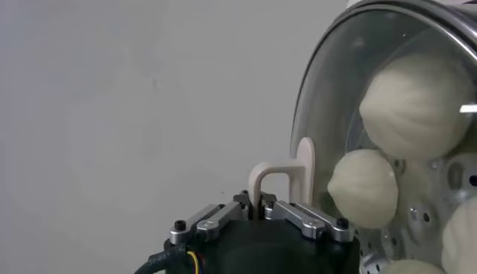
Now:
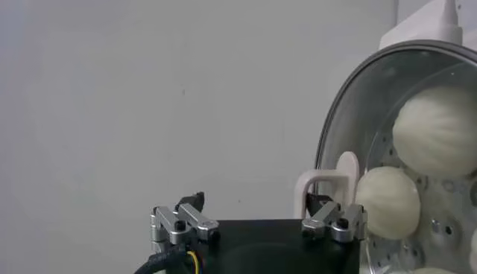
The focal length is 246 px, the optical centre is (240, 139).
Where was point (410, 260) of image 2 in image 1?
[390, 249]
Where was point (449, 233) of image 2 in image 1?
[427, 220]
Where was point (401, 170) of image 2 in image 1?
[378, 153]
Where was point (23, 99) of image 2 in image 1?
out of view
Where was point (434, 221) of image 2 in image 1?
[411, 208]
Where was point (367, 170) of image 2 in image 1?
[346, 153]
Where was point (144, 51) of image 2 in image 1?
[109, 40]
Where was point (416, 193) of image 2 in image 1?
[393, 178]
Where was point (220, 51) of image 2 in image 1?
[191, 34]
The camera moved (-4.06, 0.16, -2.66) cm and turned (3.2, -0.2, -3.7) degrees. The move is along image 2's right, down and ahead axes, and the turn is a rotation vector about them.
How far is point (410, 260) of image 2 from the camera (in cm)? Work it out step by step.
In image 1: (390, 249)
Lens distortion: small
Without the rotation = (390, 249) rotated by (-3.2, 0.2, 3.7) degrees = (387, 276)
Shift in x = 387 - 410 = -23 px
Pixels from centre = 387 - 240 = 147 px
Depth = (focal length × move right - pixels from centre × move ahead) / shift = (246 × (-4.06) - 147 × (-2.66)) / (-23) = (-998.76 - (-391.02)) / (-23) = -607.74 / (-23) = 26.4 cm
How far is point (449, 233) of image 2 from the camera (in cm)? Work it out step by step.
In image 1: (427, 220)
Lens distortion: small
Without the rotation = (427, 220) rotated by (-3.2, 0.2, 3.7) degrees = (426, 248)
Shift in x = 426 - 449 = -23 px
Pixels from centre = 426 - 240 = 186 px
Depth = (focal length × move right - pixels from centre × move ahead) / shift = (246 × (-4.06) - 186 × (-2.66)) / (-23) = (-998.76 - (-494.76)) / (-23) = -504 / (-23) = 21.9 cm
